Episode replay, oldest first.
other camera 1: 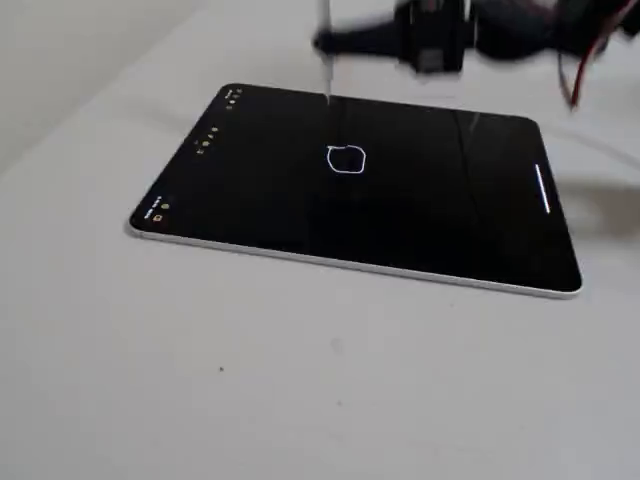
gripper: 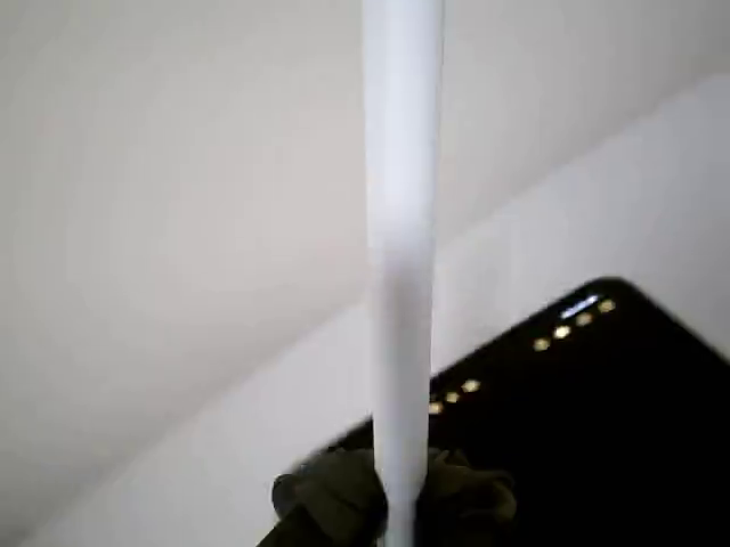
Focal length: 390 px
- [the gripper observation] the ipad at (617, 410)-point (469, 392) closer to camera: The ipad at (617, 410).
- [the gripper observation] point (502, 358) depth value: 7.3 inches.
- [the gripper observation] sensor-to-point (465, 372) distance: 7.6 inches.
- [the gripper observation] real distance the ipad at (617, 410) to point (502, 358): 2.0 inches.
